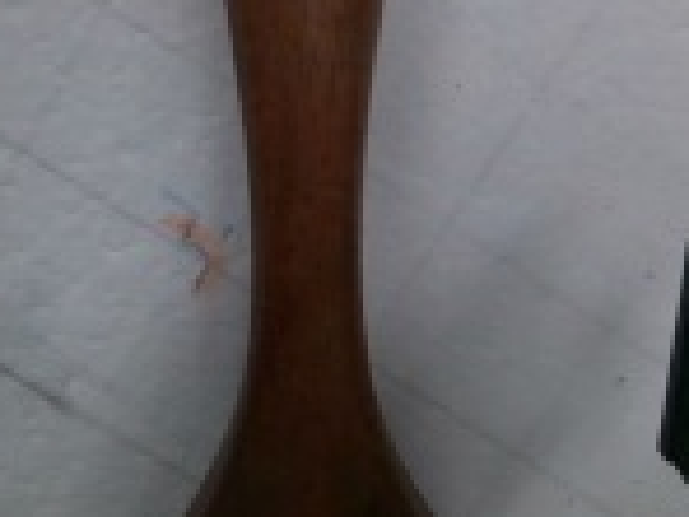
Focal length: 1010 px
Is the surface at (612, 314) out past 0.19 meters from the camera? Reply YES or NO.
NO.
